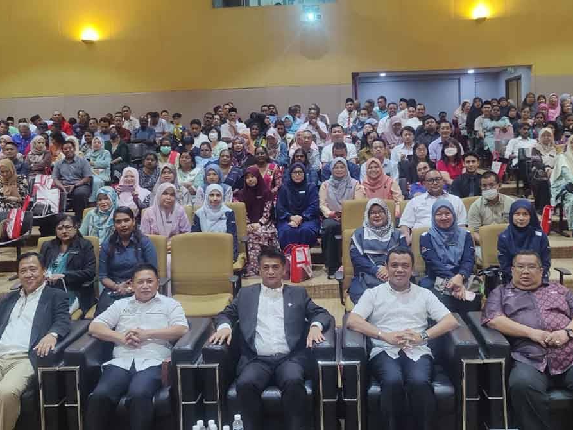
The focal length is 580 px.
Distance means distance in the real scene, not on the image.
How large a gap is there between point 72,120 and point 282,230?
6189 millimetres

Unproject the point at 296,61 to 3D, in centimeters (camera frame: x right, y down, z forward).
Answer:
(18, -294, 1117)

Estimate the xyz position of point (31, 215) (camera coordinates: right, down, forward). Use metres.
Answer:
(-2.47, 0.01, 5.72)

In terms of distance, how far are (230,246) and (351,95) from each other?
24.7 feet

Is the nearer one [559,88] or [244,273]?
[244,273]

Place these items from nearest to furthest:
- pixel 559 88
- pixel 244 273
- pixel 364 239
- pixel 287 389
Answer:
pixel 287 389 < pixel 364 239 < pixel 244 273 < pixel 559 88

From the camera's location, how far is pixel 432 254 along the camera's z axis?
4.01 meters

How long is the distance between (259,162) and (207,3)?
19.7 feet

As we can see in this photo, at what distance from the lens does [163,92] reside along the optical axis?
37.3ft

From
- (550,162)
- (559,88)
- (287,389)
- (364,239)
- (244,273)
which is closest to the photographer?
(287,389)

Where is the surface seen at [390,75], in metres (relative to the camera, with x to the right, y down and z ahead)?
(2.16, -2.90, 12.09)

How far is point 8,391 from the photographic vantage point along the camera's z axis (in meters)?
3.01

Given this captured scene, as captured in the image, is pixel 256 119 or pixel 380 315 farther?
pixel 256 119

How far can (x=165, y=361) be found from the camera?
3139mm

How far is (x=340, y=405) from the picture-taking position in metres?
3.06

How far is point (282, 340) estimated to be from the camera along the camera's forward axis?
326 centimetres

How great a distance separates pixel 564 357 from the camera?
3004 mm

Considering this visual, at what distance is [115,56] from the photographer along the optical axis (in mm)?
11367

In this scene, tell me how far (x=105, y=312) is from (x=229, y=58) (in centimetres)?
867

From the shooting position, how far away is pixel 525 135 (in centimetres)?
777

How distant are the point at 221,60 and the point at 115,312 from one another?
28.4 ft

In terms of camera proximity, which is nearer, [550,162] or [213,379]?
[213,379]

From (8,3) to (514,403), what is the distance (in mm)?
11788
